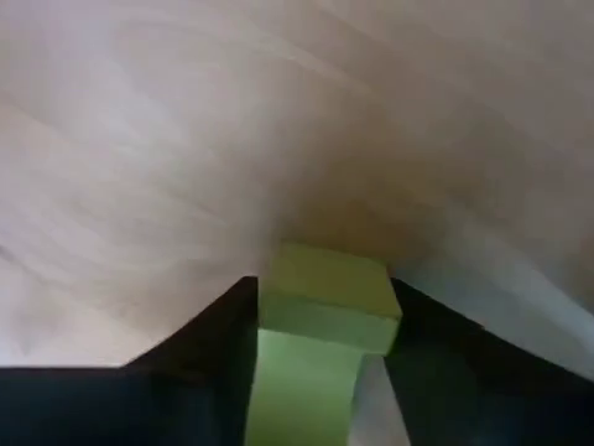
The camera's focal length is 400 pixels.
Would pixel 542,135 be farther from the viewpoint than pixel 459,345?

Yes.

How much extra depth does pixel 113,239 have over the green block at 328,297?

2.0cm.

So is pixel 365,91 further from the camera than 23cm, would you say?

No.

